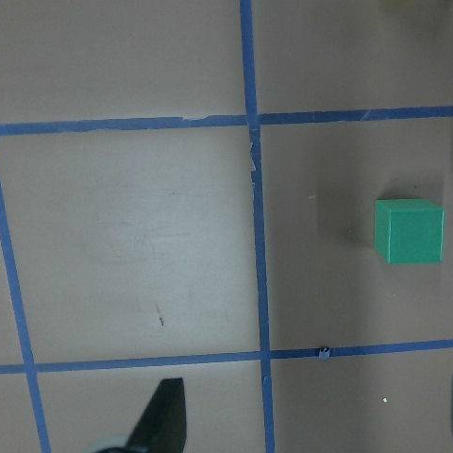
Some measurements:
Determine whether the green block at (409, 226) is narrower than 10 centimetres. Yes
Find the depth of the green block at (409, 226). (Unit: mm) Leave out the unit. 386
